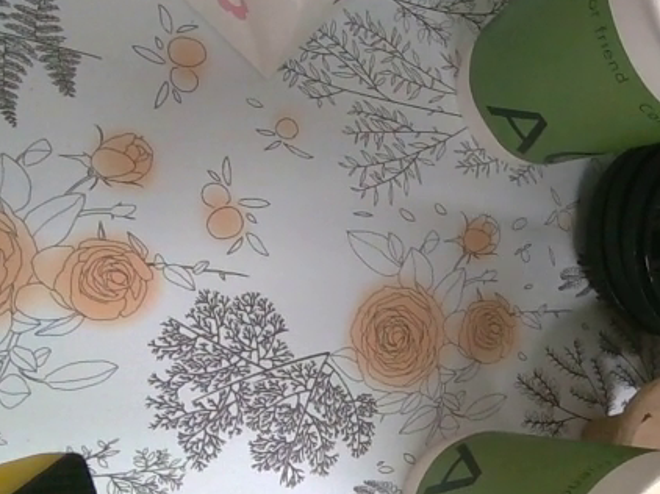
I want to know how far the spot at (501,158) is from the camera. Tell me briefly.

Seen from the camera, the spot at (501,158) lies at a depth of 25.9 cm.

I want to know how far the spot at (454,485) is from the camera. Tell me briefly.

Seen from the camera, the spot at (454,485) lies at a depth of 19.4 cm.

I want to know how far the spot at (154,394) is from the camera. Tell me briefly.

Seen from the camera, the spot at (154,394) lies at a depth of 20.2 cm.

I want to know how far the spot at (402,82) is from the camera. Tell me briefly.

Seen from the camera, the spot at (402,82) lies at a depth of 24.7 cm.

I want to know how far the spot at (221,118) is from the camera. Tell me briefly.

Seen from the camera, the spot at (221,118) lies at a depth of 22.0 cm.

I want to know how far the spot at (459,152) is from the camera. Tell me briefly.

Seen from the camera, the spot at (459,152) lies at a depth of 25.3 cm.

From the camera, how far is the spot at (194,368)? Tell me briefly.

From where the picture was taken, the spot at (194,368) is about 20.7 cm away.

